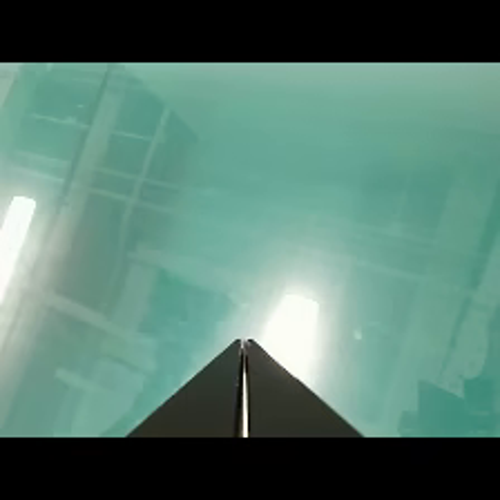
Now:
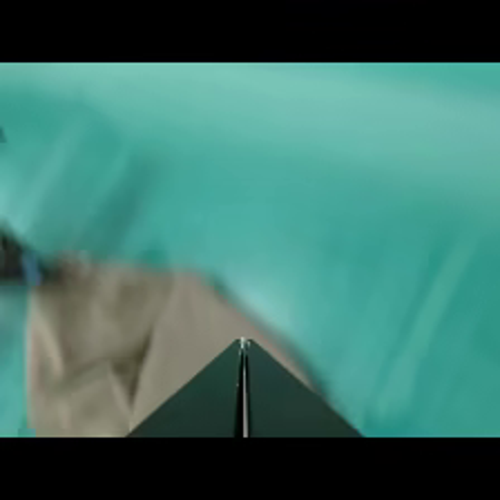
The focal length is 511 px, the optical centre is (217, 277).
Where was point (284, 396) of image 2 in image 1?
on the gripper
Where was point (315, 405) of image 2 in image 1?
on the gripper
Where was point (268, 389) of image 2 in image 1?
on the gripper
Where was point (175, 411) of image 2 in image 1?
on the gripper
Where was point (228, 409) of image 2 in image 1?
on the gripper
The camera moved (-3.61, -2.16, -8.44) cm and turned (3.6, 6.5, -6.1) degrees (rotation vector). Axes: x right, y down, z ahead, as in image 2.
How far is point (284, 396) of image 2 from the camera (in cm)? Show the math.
Match in image 1: it moves with the camera, so can't triangulate
Depth by eye ~ 12.5 cm
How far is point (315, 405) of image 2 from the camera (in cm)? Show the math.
Match in image 1: it moves with the camera, so can't triangulate
Depth by eye ~ 12.2 cm
